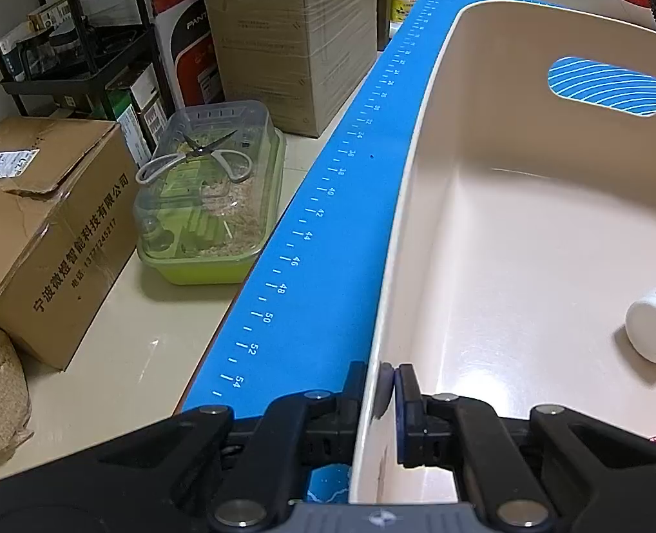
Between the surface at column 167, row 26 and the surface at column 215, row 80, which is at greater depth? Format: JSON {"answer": "surface at column 215, row 80"}
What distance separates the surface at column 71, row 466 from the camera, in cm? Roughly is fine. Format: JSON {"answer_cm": 7}
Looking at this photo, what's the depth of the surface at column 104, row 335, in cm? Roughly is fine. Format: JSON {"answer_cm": 79}
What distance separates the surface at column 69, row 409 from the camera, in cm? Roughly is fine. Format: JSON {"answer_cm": 70}
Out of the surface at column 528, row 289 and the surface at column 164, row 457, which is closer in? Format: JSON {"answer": "surface at column 164, row 457"}
